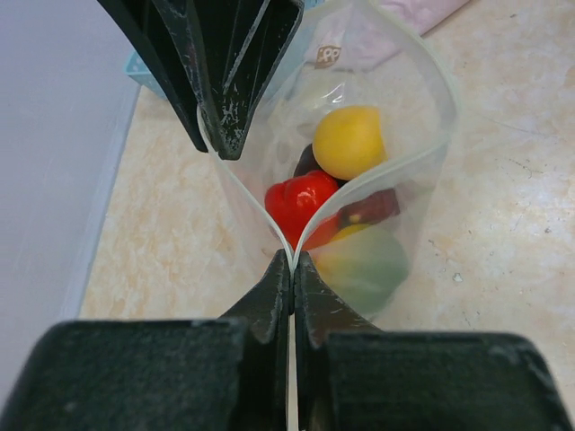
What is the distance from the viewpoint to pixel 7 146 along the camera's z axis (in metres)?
0.503

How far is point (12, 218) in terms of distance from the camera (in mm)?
502

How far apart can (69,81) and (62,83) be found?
0.015 m

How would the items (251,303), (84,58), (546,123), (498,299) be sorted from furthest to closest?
(84,58) > (546,123) > (498,299) > (251,303)

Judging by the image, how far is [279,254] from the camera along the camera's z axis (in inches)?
5.53

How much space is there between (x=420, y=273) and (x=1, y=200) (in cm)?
56.4

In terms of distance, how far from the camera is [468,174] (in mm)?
367

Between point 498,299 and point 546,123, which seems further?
point 546,123

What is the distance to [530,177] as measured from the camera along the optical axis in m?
0.341

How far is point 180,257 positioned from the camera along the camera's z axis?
49.4 centimetres

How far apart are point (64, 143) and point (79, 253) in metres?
0.185

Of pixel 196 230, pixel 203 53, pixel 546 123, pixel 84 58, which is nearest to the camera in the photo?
pixel 203 53

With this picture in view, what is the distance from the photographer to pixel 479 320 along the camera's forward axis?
0.320m

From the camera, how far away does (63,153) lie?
57.4 centimetres

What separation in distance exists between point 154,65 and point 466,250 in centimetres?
31.8

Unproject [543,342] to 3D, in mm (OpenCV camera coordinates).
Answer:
(214, 108, 295)

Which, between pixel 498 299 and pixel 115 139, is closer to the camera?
pixel 498 299

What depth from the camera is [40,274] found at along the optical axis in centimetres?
53.3

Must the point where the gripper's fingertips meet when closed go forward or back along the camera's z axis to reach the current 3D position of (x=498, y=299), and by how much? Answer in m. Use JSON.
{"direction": "forward", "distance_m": 0.170}

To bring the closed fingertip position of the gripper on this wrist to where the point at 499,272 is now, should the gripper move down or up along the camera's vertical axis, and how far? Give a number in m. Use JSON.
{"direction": "down", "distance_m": 0.034}

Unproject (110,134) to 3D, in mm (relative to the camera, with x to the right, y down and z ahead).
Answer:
(-343, -154, 656)

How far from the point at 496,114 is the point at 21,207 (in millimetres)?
643

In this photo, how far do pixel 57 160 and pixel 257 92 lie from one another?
53.9cm

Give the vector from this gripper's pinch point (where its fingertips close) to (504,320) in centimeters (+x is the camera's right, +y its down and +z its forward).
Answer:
(19.0, 7.4, 16.3)

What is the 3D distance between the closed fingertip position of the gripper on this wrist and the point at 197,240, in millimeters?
367

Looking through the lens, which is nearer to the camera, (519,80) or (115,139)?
(519,80)

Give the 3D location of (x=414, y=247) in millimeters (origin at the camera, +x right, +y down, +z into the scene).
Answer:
(127, 32, 362)
